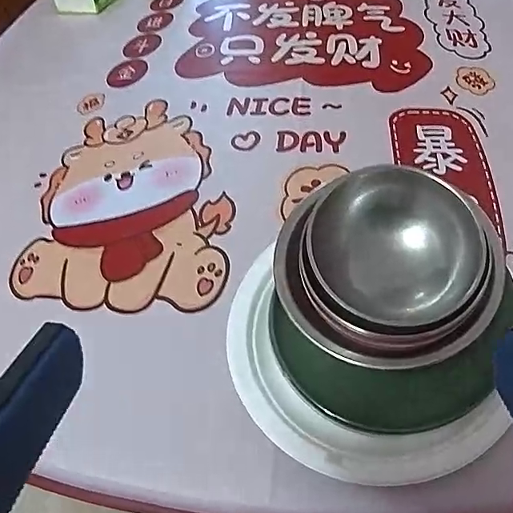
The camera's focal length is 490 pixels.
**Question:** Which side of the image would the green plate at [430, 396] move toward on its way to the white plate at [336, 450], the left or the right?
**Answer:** left

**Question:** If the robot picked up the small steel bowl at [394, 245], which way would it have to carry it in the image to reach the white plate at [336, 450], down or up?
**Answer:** down

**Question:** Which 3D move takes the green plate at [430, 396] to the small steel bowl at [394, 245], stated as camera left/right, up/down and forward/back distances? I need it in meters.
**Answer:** left: 0.020 / up: 0.091 / forward: 0.025

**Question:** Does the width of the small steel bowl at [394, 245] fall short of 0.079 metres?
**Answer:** Nope

